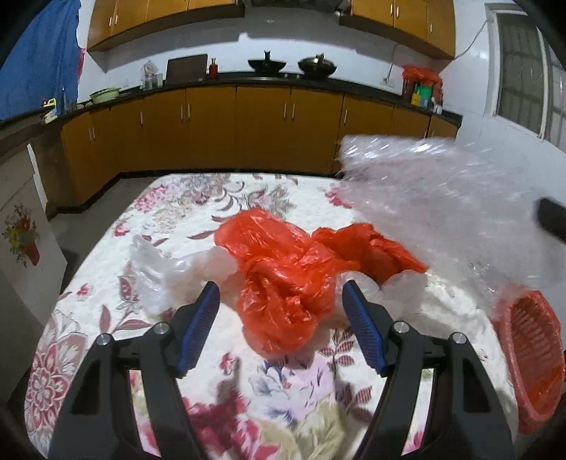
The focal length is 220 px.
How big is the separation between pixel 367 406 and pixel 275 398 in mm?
71

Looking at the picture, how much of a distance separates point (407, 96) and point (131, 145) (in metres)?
2.52

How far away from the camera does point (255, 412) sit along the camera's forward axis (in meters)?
0.12

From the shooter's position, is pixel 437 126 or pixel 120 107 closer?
pixel 120 107

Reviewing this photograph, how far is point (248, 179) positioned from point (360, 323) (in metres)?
0.36

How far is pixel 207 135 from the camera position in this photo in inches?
54.89

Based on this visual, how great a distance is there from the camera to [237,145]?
1.46m

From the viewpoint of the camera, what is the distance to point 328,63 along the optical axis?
1.24 meters

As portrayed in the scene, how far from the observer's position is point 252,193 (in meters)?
0.37

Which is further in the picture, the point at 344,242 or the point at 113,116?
the point at 113,116

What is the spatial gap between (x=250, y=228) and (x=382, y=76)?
2.25 m

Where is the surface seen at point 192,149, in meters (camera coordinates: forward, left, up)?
(1.444, 0.666, 0.610)

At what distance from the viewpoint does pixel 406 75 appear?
142.5cm

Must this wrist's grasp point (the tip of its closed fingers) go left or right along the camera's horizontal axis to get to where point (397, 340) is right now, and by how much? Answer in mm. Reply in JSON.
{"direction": "right", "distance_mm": 43}

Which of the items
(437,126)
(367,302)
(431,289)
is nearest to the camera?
(367,302)

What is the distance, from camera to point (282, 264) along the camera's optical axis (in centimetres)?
15.4

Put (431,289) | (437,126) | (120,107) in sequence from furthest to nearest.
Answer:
(437,126)
(120,107)
(431,289)

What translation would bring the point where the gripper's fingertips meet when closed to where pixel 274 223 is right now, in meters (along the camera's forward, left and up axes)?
(0.047, 0.006, 0.041)

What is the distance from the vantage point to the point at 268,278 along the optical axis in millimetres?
150

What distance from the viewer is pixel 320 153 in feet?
4.97

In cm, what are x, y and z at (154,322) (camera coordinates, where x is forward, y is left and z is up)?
(16.4, 11.9, -8.5)

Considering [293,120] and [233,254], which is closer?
[233,254]

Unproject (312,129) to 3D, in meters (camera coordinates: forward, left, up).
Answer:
(1.408, -0.213, 0.720)

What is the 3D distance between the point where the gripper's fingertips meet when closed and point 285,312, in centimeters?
1.8

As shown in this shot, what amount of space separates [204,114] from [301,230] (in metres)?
1.50

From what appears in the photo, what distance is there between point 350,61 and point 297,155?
113.6cm

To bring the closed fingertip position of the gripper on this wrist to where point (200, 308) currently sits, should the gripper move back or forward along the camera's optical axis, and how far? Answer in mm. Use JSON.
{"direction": "back", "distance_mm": 43}
